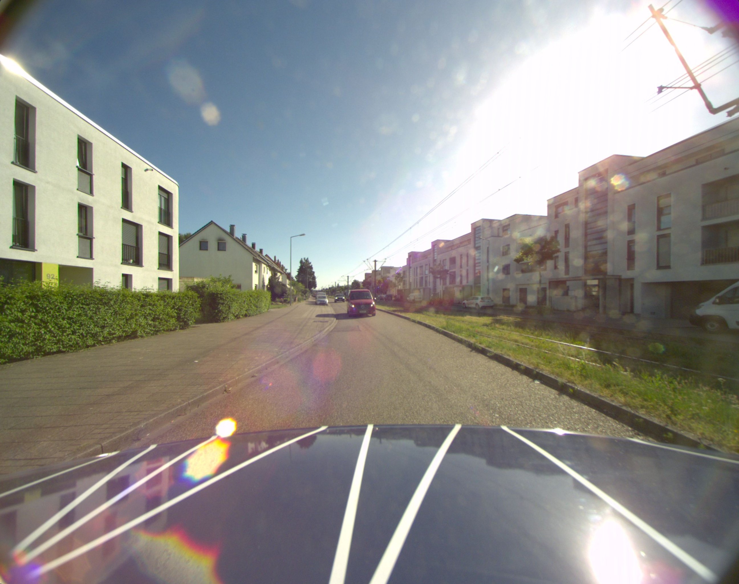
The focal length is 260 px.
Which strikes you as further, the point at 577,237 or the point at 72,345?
the point at 577,237

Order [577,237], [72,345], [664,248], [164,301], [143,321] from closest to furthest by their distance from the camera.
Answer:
[72,345], [143,321], [164,301], [664,248], [577,237]

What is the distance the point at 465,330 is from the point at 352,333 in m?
4.96

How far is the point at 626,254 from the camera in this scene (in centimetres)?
2078

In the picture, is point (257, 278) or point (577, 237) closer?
point (577, 237)

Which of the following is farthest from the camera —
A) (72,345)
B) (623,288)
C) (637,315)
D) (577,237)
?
(577,237)

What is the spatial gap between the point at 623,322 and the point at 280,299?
35071 mm

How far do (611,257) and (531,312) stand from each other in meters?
8.34

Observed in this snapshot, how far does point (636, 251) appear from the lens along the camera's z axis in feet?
65.9

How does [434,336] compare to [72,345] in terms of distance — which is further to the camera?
[434,336]

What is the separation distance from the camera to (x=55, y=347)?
5.90 meters

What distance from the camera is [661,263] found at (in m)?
18.7

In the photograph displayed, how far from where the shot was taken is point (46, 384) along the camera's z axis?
446 cm

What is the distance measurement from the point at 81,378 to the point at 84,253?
33.7 ft

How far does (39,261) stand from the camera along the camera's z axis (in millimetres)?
9533

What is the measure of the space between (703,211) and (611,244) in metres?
5.42

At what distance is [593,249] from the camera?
80.5 feet

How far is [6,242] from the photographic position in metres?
8.54

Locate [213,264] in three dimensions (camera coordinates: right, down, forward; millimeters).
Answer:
(-20241, -3931, 33333)

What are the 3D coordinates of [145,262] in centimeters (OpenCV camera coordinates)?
(-1292, -185, 1488)

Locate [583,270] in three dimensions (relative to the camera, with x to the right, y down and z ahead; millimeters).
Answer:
(19871, -2281, 24307)

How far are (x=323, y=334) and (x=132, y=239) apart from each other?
41.6 feet

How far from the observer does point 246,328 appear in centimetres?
1154
